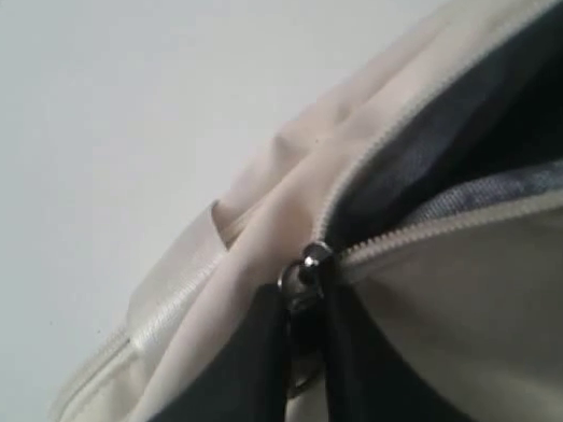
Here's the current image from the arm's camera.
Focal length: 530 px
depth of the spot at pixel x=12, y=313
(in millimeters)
328 millimeters
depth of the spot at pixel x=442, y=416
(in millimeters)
71 millimeters
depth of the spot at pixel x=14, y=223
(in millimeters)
341 millimeters
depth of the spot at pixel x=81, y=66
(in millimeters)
357 millimeters
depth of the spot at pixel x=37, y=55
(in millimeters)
365 millimeters
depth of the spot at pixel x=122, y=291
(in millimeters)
319 millimeters
